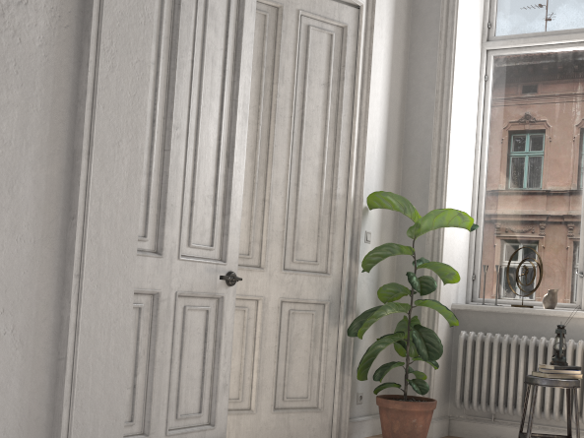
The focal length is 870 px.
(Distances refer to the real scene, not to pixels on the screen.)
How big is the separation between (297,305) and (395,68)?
1.88m

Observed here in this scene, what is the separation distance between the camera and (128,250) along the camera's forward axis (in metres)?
3.99

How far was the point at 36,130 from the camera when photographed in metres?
3.58

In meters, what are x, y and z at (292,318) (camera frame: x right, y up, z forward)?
(0.01, -0.62, 5.39)

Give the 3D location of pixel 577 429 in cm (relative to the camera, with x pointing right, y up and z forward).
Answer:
(170, -125, 501)

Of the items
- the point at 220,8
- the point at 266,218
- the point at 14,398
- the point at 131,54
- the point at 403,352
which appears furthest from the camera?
the point at 403,352

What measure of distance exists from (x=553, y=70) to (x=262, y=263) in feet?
8.62

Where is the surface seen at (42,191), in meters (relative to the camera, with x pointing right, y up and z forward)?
(-0.99, 0.11, 3.60)

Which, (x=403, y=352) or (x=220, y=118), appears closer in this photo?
(x=220, y=118)

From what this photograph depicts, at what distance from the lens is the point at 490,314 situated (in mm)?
6015

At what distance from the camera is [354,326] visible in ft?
17.9

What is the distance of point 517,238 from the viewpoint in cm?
622

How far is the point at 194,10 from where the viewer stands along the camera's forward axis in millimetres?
4395

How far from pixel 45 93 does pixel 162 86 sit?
0.74 meters

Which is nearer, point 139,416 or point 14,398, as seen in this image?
point 14,398

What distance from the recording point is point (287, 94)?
5401 millimetres

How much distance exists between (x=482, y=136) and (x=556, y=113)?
0.57 m

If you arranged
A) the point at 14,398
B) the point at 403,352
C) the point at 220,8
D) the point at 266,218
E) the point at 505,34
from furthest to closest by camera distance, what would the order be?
the point at 505,34, the point at 403,352, the point at 266,218, the point at 220,8, the point at 14,398

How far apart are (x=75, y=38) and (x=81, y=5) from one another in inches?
5.8

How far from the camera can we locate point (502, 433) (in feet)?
19.2

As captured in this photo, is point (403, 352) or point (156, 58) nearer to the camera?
point (156, 58)

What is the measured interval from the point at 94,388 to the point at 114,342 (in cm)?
22

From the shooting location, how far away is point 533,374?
5274mm
